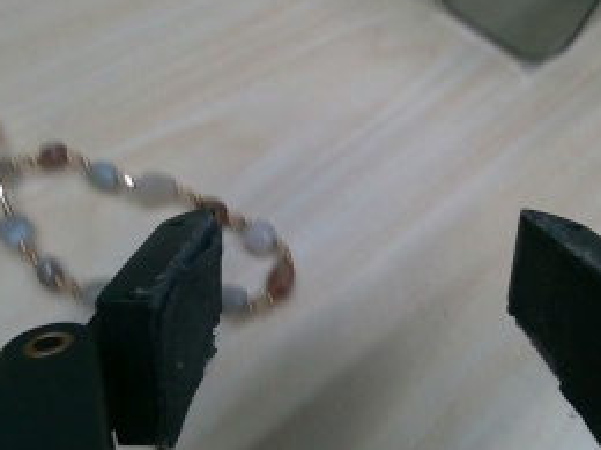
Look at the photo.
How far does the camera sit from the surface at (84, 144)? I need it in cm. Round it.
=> That's 16 centimeters.
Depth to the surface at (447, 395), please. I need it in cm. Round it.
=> 13 centimeters, roughly.
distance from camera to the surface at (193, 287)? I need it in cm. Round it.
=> It's about 8 centimeters away.
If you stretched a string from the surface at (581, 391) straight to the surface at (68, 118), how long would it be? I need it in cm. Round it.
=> Straight line: 16 centimeters.
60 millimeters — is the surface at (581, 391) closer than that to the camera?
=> no
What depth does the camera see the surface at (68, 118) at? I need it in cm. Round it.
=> Somewhere near 17 centimeters.
